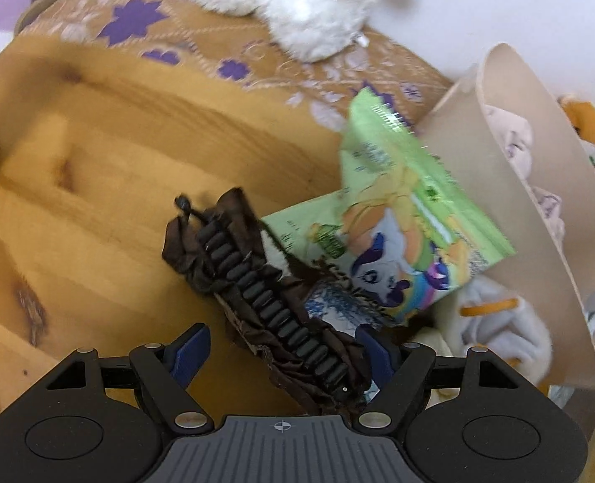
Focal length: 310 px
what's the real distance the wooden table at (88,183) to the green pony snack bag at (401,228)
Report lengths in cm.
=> 18.3
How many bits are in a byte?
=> Eight bits
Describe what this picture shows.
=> A black gripper reaches over a wooden surface toward a dark brown ruffled hair clip, with a green cartoon pony packet and a beige container of soft items beside it.
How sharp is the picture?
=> Slightly soft and grainy
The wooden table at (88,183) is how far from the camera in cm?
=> 16.2
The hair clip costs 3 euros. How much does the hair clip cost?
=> The hair clip costs 3 euros.
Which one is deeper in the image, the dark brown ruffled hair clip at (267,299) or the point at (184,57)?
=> point at (184,57)
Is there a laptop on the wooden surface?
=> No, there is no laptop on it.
